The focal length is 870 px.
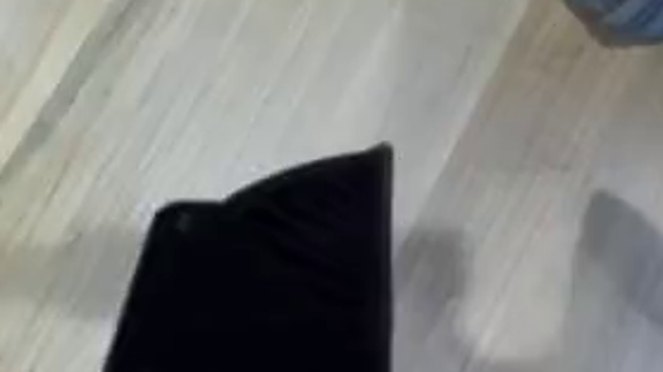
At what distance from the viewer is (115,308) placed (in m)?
0.312

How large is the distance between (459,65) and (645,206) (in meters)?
0.088

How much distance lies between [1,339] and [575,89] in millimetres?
224

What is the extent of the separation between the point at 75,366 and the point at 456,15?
0.185 metres

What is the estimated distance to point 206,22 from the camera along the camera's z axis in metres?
0.322

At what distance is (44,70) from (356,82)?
0.369 feet

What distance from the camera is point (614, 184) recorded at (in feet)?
1.061

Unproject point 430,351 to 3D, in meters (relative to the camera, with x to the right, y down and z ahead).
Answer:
(0.036, 0.059, 0.315)

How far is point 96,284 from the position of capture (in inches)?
12.32

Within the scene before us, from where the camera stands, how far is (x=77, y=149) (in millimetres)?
316

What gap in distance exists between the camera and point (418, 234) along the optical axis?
0.319 meters

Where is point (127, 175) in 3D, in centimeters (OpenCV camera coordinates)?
(-7.2, -0.4, 31.6)

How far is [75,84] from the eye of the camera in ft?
1.044

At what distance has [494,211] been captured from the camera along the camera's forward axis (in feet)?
1.052

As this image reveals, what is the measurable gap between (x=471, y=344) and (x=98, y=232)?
13.8 cm

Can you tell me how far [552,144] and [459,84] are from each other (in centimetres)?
4.2

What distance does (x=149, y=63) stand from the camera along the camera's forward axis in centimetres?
32.0

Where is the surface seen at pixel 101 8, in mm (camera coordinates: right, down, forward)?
(-84, -65, 321)
